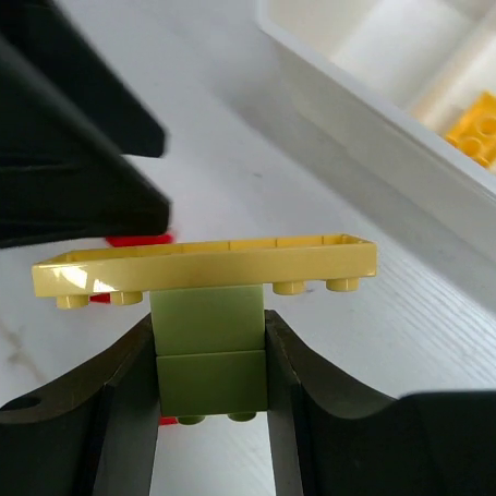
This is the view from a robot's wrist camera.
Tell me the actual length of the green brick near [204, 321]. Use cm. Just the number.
3.1

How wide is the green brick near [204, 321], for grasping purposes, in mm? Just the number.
19

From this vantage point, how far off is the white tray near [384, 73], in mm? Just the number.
290

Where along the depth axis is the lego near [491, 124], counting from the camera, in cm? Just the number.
24.6

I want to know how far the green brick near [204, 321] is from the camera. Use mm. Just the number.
121

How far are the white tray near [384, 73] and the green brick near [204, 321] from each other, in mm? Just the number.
250

